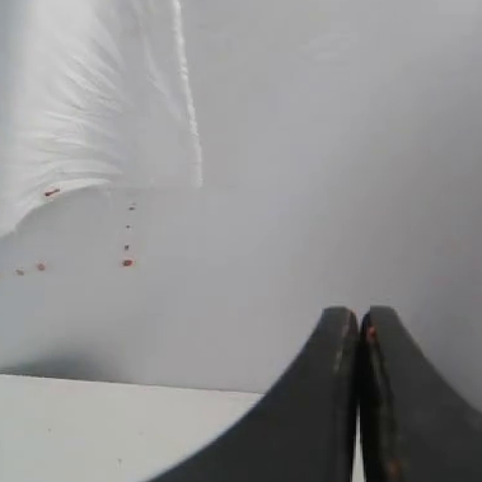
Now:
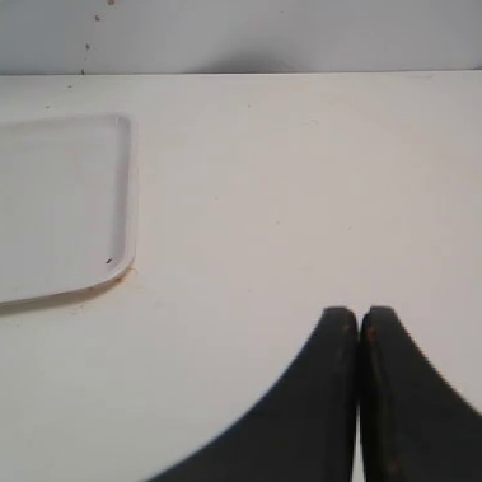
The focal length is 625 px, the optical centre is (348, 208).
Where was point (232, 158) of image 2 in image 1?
out of view
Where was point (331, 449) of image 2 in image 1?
on the gripper
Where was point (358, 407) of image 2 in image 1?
on the gripper
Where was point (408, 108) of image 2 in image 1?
hidden
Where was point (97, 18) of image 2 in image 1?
out of view
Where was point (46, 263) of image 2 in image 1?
out of view
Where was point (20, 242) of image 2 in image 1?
out of view
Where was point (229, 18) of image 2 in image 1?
[53, 324]
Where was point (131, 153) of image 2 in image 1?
out of view
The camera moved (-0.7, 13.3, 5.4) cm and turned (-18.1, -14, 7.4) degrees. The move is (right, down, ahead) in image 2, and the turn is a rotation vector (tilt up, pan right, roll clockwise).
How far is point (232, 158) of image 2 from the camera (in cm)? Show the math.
Match in image 1: out of view, so can't triangulate
Depth ~ 55.2 cm
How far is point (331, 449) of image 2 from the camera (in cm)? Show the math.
Match in image 1: it moves with the camera, so can't triangulate
Depth ~ 6.8 cm
